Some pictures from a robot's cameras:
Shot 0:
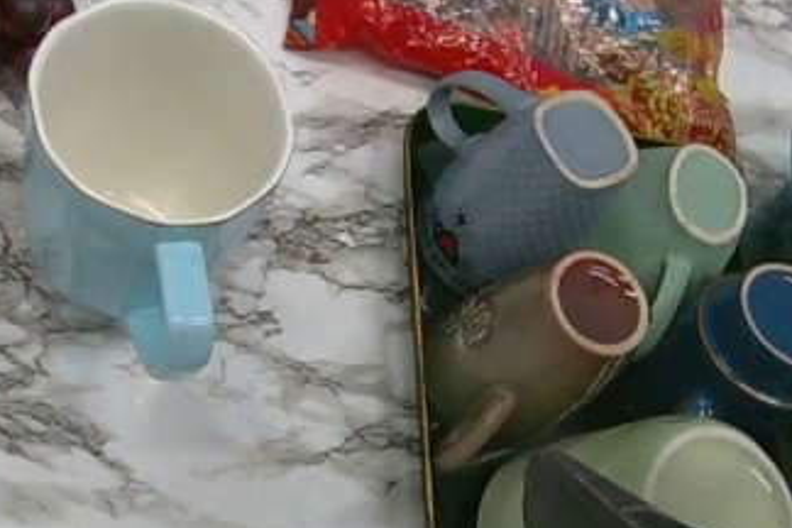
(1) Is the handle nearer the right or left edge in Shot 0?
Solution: left
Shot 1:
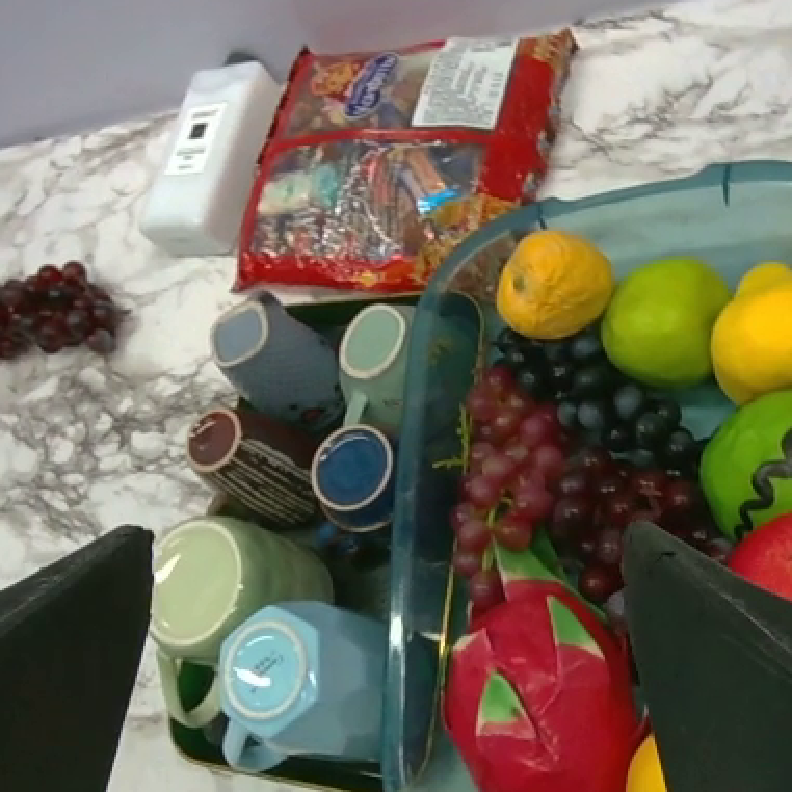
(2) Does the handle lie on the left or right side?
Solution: left
